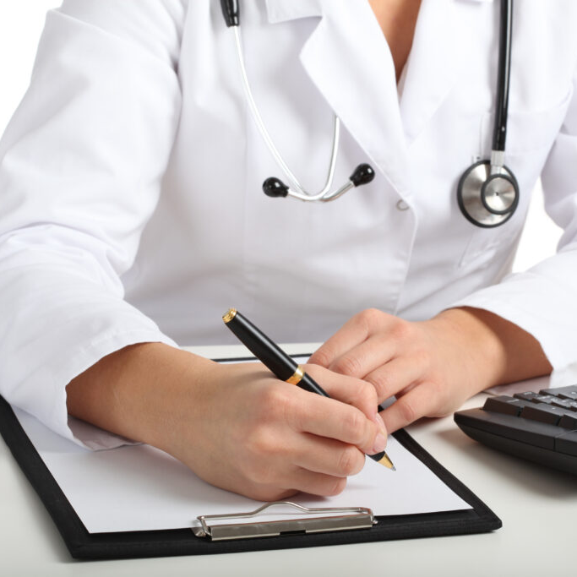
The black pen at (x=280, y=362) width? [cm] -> Approximately 1.2 cm
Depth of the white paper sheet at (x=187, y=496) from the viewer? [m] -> Approximately 0.700 m
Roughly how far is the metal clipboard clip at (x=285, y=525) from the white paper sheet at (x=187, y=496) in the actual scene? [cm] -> Approximately 6.8 cm
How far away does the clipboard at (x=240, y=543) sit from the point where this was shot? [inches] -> Approximately 25.4 in
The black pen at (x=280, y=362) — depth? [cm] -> Approximately 71.6 cm
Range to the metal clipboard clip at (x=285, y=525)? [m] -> Approximately 0.659 m
